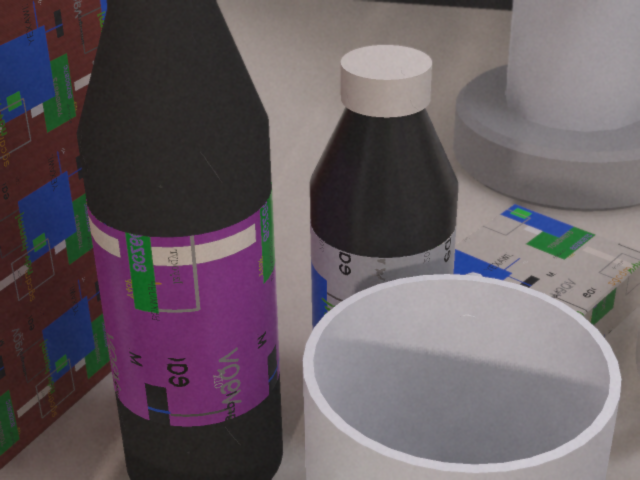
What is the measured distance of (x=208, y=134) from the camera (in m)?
0.31

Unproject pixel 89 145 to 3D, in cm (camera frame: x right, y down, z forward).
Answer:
(-6.9, -2.8, 31.5)

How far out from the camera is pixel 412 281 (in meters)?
0.34

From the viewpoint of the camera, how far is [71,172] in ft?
1.28

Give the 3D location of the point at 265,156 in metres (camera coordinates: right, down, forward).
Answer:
(-0.017, -0.026, 0.328)

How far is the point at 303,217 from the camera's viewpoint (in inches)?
21.79

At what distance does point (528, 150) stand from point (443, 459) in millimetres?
216

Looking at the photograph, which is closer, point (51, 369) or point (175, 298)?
point (175, 298)

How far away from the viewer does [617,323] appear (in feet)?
1.53

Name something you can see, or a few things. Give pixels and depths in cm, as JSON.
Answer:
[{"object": "mug", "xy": [457, 385], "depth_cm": 36.1}]

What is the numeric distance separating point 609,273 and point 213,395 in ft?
0.64

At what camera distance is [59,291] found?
401 mm

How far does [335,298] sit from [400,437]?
0.05 metres

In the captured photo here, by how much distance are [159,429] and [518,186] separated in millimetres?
269

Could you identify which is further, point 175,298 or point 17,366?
point 17,366

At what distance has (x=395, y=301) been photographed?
1.114ft

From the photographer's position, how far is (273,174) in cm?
59.5

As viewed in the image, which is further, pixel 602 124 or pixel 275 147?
pixel 275 147
